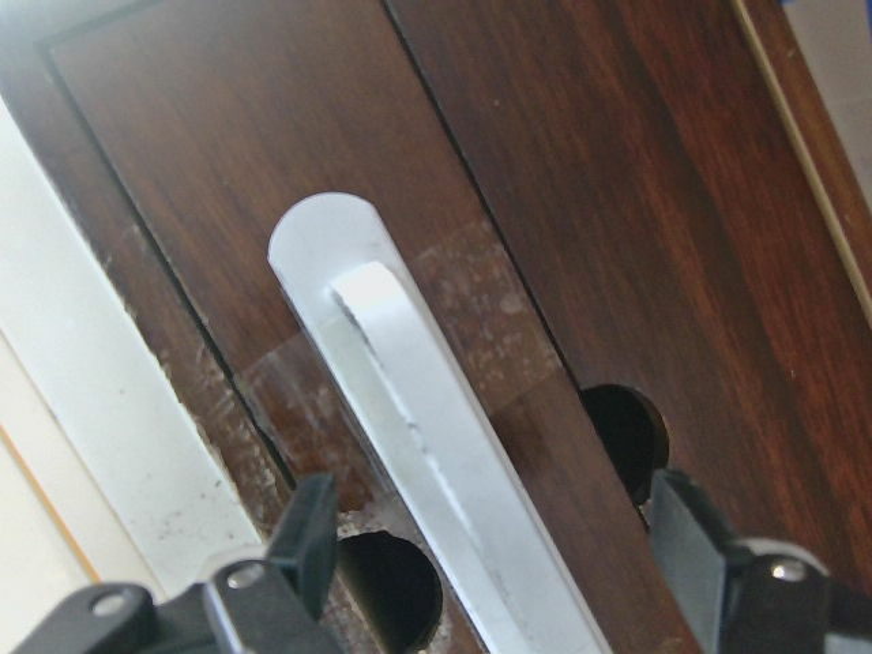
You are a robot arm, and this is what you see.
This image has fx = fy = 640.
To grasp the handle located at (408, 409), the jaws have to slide left.
